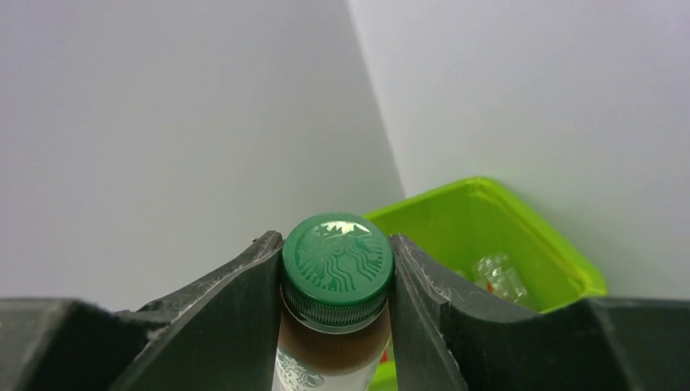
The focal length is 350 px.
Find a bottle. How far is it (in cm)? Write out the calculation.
Pixel: (334, 336)
Edges: (283, 300), (387, 305)
Size in pixels = √((387 − 283)² + (305 − 300)²) = 104 px
Real size ≈ 3.4 cm
Distance = focal length × real size ÷ size in pixels = 350 × 3.4 ÷ 104 = 11.4 cm
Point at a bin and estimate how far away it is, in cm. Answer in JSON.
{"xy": [468, 220], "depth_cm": 59.8}
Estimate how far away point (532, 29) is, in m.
0.370
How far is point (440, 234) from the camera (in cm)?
60.8
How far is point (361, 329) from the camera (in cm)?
11.7
